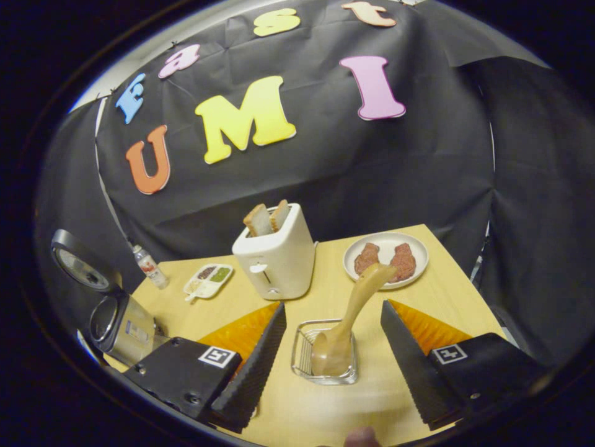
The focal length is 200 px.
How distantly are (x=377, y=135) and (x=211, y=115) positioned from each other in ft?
2.040

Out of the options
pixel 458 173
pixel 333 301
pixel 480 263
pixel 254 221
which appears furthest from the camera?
pixel 480 263

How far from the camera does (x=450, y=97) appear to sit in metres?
0.411

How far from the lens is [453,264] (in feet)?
1.074

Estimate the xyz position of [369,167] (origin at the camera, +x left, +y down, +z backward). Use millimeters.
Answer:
(-233, -211, -606)

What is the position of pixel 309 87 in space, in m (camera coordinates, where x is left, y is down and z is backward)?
(-0.016, -0.527, -0.529)

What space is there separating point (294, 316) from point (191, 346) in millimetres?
331

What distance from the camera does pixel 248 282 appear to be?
0.519 metres

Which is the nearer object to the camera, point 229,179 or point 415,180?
point 415,180

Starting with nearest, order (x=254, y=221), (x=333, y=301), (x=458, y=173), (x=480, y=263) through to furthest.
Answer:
(x=333, y=301) < (x=254, y=221) < (x=458, y=173) < (x=480, y=263)

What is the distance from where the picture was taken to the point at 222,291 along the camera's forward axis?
0.503 metres

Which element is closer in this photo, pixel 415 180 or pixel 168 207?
pixel 415 180

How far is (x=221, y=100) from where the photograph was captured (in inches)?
22.92

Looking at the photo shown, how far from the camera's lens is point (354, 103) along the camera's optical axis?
1.711 feet

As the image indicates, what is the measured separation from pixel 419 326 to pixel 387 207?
2.078ft

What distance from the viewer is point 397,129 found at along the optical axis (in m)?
0.531

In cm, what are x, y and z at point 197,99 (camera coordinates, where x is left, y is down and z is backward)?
(43.8, -56.5, -57.3)

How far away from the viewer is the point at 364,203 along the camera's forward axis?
662mm

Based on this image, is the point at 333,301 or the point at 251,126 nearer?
the point at 333,301

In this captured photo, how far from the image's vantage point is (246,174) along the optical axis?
0.676m

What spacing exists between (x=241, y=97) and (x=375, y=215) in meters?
0.710

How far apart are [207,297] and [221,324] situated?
12.2cm

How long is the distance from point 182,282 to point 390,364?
26.83 inches
